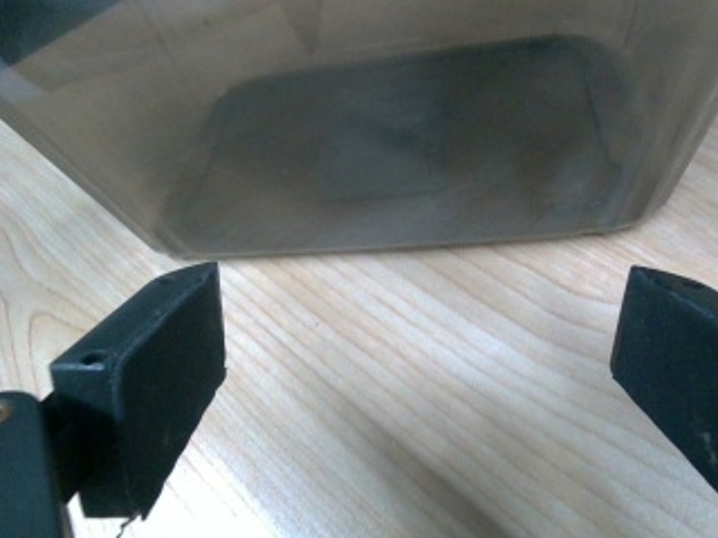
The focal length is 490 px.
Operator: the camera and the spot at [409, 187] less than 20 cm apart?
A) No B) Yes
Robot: B
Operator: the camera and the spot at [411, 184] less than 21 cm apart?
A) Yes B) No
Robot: A
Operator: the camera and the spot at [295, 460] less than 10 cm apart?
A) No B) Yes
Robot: A
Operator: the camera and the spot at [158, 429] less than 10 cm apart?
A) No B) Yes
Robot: B
